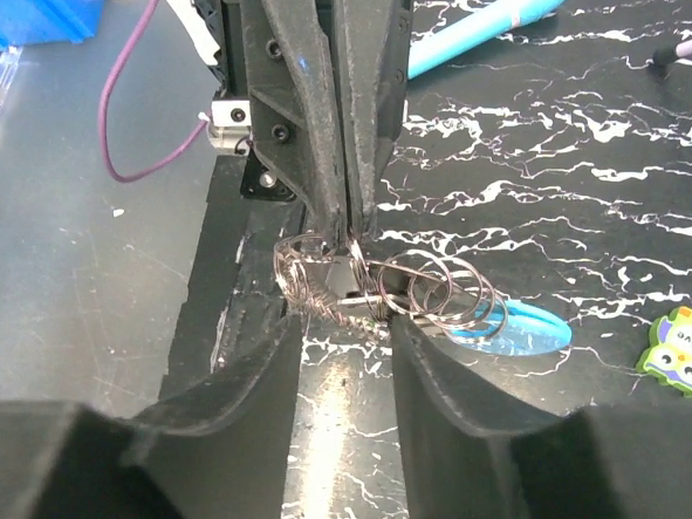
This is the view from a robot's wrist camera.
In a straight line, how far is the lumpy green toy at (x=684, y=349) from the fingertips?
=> Distance is 0.388 meters.
